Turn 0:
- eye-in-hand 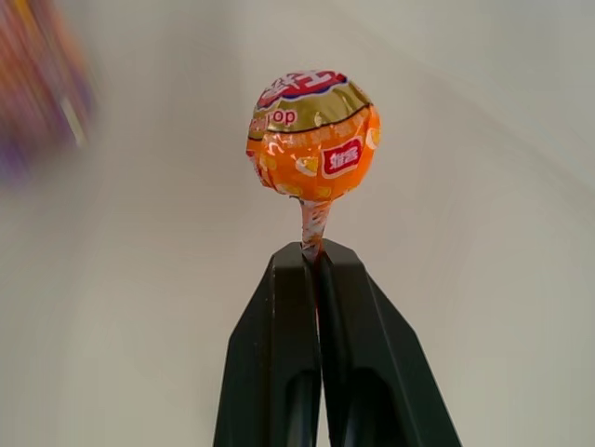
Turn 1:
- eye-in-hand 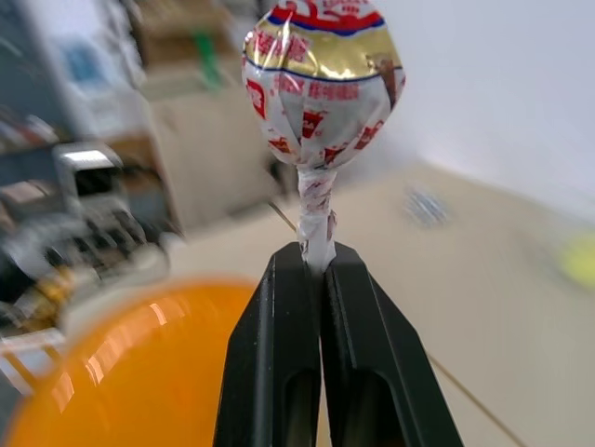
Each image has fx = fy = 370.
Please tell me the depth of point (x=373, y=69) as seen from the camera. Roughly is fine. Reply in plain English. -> The distance from the camera to point (x=373, y=69) is 7cm.
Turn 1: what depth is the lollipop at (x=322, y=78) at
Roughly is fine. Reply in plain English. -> From the lens, the lollipop at (x=322, y=78) is about 7cm away.
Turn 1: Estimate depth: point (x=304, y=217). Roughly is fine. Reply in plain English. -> The estimated depth of point (x=304, y=217) from the camera is 8cm.
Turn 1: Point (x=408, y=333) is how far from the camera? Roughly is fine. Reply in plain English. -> The distance from the camera to point (x=408, y=333) is 6cm.
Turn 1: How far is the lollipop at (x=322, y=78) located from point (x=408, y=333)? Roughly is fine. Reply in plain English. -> The straight-line distance between the lollipop at (x=322, y=78) and point (x=408, y=333) is 5cm.
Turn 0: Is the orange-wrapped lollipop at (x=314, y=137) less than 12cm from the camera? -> yes
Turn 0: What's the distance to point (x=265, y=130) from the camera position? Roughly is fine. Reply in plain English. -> The estimated depth of point (x=265, y=130) from the camera is 8cm.
